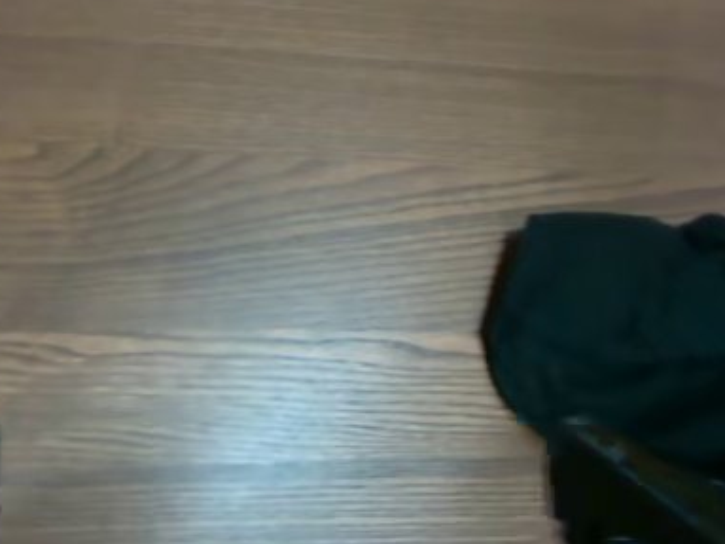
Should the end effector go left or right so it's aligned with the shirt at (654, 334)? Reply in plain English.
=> Right.
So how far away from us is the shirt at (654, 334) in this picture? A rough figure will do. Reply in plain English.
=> I'd estimate 377 mm.
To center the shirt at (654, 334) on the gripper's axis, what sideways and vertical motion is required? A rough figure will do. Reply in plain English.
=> It's 233 mm right and 156 mm down.
